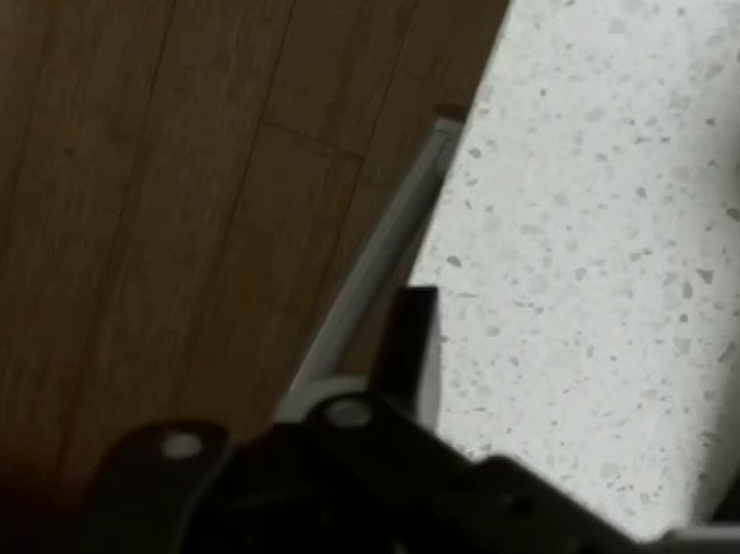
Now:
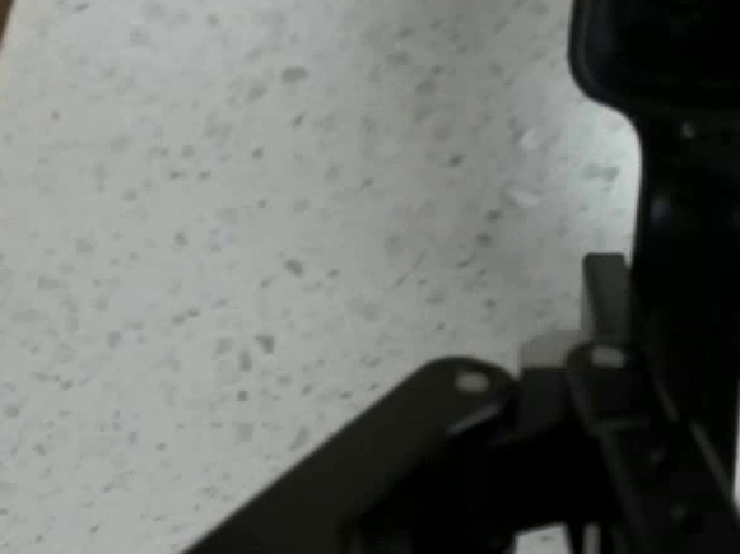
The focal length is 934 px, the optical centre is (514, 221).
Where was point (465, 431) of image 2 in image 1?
on the gripper
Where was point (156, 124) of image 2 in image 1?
[629, 97]
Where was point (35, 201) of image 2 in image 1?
[523, 163]
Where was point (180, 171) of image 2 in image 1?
[646, 135]
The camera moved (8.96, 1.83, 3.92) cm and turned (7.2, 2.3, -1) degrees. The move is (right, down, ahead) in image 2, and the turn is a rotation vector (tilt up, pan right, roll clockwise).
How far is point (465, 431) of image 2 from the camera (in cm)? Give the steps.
Match in image 1: it moves with the camera, so can't triangulate
Depth: about 11.0 cm
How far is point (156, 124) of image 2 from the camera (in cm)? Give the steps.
Match in image 1: (629, 97)
Lens distortion: small
Corrected for the turn = (629, 97) rotated by (-7.2, -2.3, 1) degrees = (591, 217)
Shift in x = 591 - 156 = 435 px
Pixels from centre = 591 - 514 = 77 px
Depth = (focal length * move right - pixels from centre * move ahead) / shift = (934 * 8.96 - 77 * 3.92) / 435 = (8368.64 - 301.84) / 435 = 8066.8 / 435 = 18.5 cm
